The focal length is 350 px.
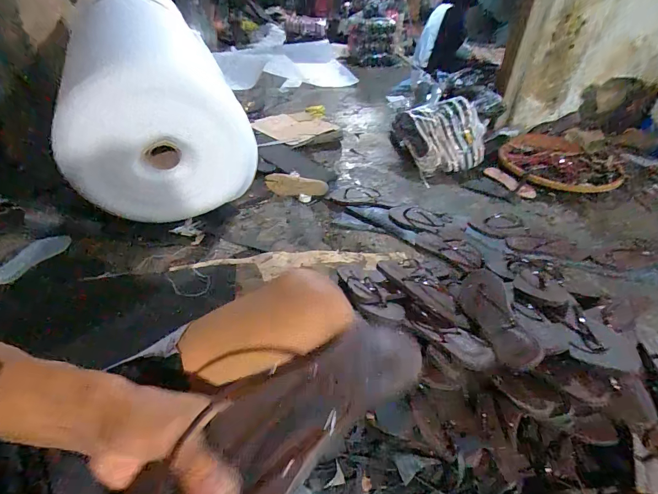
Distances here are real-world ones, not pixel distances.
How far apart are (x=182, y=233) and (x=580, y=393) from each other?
104.5cm

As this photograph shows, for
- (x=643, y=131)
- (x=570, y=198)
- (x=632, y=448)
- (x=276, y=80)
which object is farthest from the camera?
(x=276, y=80)

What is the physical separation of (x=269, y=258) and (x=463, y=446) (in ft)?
2.144

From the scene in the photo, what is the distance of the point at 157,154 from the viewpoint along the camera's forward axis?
1069 millimetres

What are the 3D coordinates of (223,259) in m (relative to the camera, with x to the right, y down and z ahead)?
(-0.300, 0.035, 1.005)

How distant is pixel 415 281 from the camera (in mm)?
787

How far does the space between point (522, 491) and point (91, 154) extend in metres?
1.370

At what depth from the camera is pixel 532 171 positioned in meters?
1.439

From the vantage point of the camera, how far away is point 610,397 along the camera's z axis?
565 mm

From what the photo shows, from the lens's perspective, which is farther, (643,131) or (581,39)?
(643,131)

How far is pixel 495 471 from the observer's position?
569 millimetres

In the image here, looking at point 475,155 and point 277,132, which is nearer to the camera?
point 475,155

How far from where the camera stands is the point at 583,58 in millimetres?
1563

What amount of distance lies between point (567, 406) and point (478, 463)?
17.2cm

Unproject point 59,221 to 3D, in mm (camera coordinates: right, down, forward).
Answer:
(-703, -67, 924)

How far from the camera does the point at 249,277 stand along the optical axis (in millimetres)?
990

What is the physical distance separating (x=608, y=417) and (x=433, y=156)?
105.7 cm

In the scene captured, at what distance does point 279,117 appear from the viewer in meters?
1.715

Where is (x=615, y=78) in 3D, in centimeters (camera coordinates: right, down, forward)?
(132.0, -77.8, 162.7)

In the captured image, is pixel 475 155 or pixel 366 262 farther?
pixel 475 155

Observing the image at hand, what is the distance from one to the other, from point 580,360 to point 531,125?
1.431m

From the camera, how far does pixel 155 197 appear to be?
109.5 centimetres

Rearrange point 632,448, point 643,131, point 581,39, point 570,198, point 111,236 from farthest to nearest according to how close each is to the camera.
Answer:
point 643,131 > point 581,39 > point 570,198 > point 111,236 > point 632,448
